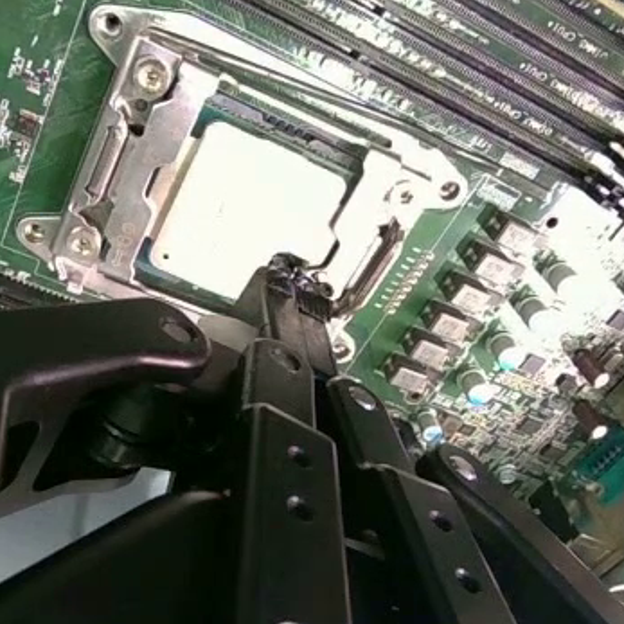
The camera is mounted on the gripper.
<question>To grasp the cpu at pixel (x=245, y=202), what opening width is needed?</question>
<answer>about 4.3 centimetres</answer>
